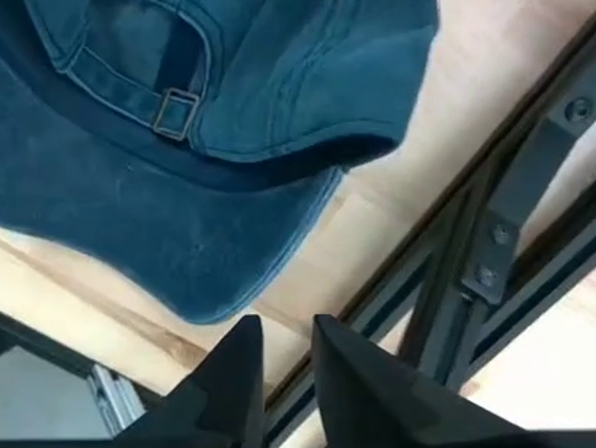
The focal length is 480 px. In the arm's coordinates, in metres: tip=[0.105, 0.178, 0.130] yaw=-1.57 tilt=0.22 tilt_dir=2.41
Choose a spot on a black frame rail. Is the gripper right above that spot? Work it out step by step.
Black frame rail: pixel (515, 218)
Spot straight below the gripper: (315, 155)
Offset right in the picture ≈ 0.082 m
Offset up in the picture ≈ -0.009 m
Picture right, in the arm's axes = (cos(yaw), sin(yaw)) = (cos(-1.57), sin(-1.57)) = (0.001, -1.000)
Picture up, in the arm's axes = (-sin(yaw), cos(yaw)) = (1.000, 0.001)
Move = offset right · picture right + offset up · picture up = 0.082 · (0.001, -1.000) + (-0.009) · (1.000, 0.001) = (-0.009, -0.082) m
New position = tip + move = (0.105, 0.178) + (-0.009, -0.082) = (0.096, 0.096) m
Length of the move = √((-0.009)² + (-0.082)²) = 0.082 m
Lined up (within 0.02 m)? 0.082 ≥ 0.02, so no
